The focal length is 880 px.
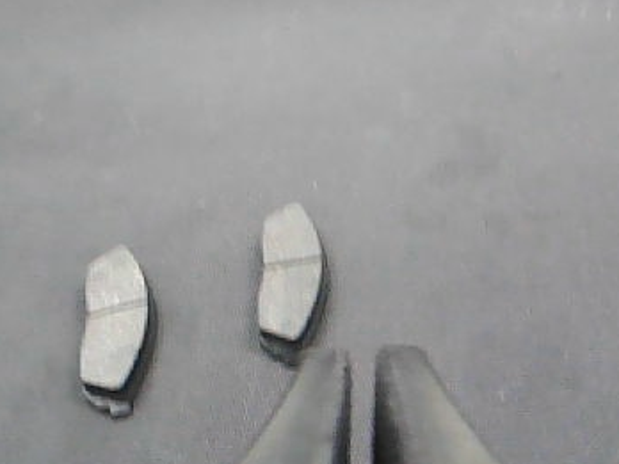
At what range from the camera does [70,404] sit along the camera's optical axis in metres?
0.457

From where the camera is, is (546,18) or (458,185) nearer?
(458,185)

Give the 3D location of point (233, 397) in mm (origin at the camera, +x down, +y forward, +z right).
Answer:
(79, 431, -36)

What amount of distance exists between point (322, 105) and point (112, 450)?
29.6 cm

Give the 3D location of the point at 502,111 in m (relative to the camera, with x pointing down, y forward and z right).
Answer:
(-0.080, 0.579, 0.128)

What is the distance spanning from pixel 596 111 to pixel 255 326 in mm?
266

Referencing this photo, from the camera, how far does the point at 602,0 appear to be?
2.175ft

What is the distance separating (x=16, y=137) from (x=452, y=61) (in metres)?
0.317

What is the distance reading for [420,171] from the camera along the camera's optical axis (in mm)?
545

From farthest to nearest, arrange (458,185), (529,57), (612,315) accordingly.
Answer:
(529,57), (458,185), (612,315)

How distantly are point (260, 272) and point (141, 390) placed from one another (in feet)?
0.304

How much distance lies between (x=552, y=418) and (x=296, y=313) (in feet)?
0.459

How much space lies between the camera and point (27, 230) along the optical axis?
0.565 metres

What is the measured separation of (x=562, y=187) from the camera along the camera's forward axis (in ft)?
1.684

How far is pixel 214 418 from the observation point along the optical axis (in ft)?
1.329

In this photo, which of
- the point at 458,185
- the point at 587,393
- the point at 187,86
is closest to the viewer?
the point at 587,393

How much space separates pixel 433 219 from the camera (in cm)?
51.1

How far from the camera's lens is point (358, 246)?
50.5 cm

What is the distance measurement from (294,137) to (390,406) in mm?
491

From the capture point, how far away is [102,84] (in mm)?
683

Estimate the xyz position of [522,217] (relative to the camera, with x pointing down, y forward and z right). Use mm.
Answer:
(-8, 500, 121)

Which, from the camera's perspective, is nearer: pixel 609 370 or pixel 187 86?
pixel 609 370

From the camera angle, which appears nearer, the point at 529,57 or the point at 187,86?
the point at 529,57
